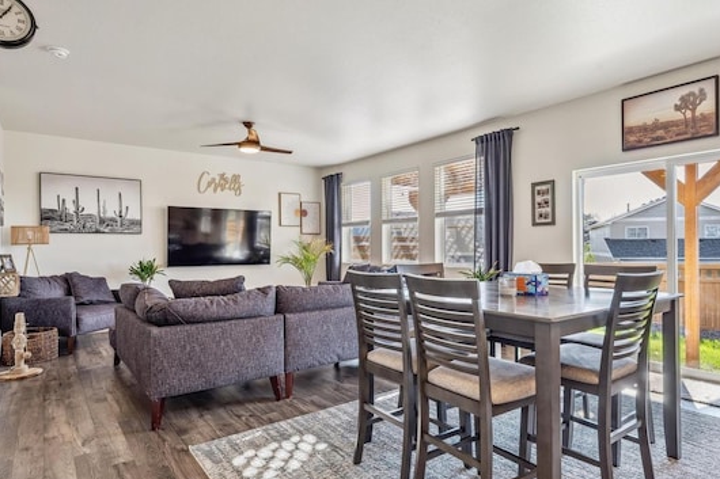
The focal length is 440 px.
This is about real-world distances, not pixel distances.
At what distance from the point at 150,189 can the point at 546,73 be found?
5551mm

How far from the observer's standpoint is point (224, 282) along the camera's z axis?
3.46 m

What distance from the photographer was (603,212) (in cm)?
419

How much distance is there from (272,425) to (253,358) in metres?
0.52

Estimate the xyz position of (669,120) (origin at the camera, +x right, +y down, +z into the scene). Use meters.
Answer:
(2.62, -1.01, 3.60)

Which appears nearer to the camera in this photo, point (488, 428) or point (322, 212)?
point (488, 428)

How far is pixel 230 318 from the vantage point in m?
3.12

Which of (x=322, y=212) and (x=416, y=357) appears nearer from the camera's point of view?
(x=416, y=357)

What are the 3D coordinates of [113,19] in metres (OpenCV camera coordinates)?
(-1.54, -1.38, 2.89)

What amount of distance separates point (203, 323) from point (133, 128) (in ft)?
11.7

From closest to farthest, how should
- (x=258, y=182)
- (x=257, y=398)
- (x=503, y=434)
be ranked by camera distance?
(x=503, y=434) → (x=257, y=398) → (x=258, y=182)

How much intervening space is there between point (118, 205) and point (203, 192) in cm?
118

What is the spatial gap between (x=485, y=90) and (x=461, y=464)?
3193 mm

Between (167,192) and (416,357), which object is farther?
(167,192)

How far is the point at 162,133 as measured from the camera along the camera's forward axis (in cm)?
578

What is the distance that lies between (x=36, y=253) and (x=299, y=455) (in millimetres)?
5231

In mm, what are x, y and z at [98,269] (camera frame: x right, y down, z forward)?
(-3568, 415, 6275)

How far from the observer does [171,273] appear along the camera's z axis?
682cm

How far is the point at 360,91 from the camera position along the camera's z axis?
4.14m

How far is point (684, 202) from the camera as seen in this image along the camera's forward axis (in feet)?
11.9

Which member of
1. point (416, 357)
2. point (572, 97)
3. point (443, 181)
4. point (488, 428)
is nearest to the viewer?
point (488, 428)

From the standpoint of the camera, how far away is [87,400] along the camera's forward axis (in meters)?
3.37

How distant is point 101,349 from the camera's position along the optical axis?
16.7 feet
